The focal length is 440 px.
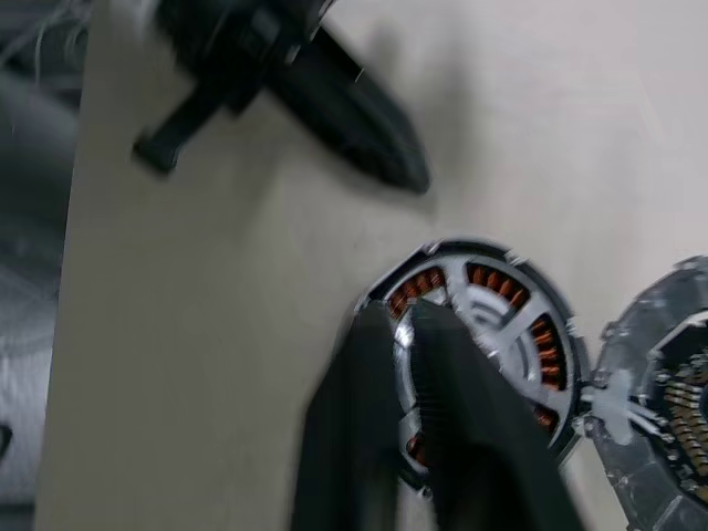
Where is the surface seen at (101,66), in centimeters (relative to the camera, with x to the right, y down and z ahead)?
(-9.6, -7.7, 16.5)

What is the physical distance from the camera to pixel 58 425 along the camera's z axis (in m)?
0.139

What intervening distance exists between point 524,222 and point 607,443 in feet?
0.337

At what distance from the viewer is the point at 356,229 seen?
0.590ft

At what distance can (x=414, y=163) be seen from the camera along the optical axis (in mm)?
180

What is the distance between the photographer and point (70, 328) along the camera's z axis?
0.477 feet

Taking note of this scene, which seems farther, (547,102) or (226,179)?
(547,102)

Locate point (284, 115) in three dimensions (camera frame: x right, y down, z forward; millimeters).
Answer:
(-28, -63, 180)

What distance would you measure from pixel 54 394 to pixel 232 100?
118 millimetres

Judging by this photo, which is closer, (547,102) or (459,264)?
(459,264)

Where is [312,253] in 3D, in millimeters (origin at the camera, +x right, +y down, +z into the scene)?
(-15, -5, 172)

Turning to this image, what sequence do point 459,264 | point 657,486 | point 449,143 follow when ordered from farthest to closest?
point 449,143 > point 459,264 > point 657,486

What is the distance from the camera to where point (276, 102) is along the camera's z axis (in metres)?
0.180

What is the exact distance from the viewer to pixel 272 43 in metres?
0.147

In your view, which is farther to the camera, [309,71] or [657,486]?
[309,71]

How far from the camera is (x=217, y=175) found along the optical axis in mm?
168

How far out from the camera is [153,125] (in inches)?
6.46

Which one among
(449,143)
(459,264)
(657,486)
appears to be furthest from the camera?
(449,143)

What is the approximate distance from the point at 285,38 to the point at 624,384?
0.519 ft

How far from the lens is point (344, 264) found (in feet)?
0.574

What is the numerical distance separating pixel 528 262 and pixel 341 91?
9.6 centimetres

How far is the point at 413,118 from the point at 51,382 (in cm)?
17.6

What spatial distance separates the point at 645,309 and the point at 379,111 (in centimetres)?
11.4
